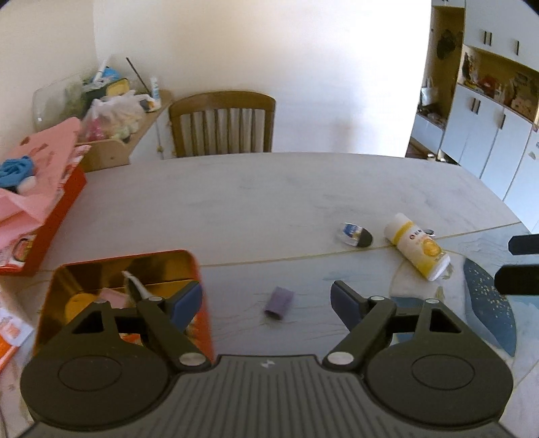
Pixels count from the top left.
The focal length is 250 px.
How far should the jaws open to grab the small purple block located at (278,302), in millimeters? About 24 millimeters.
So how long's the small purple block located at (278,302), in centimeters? About 3.7 centimeters.
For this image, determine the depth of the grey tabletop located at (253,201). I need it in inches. About 16.5 inches.
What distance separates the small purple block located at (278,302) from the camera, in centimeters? About 26.6 centimeters.
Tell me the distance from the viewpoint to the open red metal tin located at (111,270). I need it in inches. About 9.8 inches.
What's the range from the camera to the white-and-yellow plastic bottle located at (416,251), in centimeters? About 29.7 centimeters.
